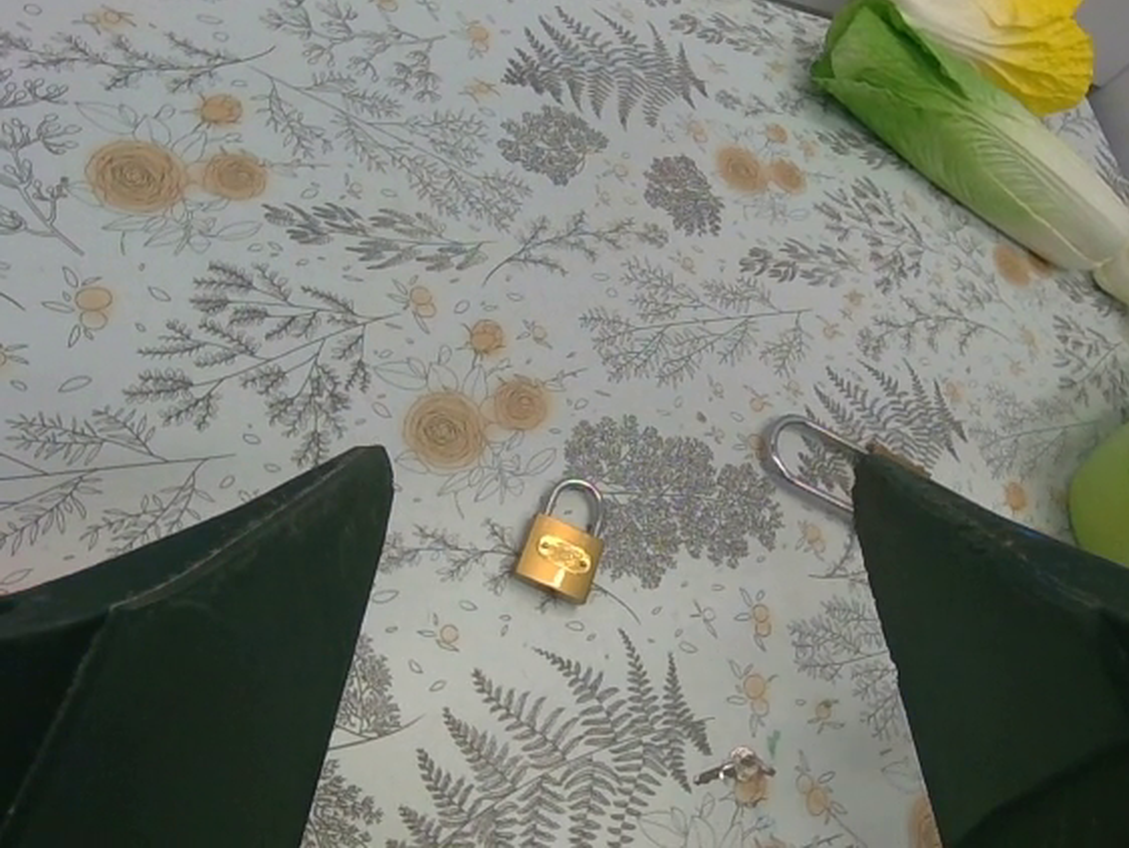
The true width of the smaller brass padlock @ (559, 557) is 3.6 centimeters.
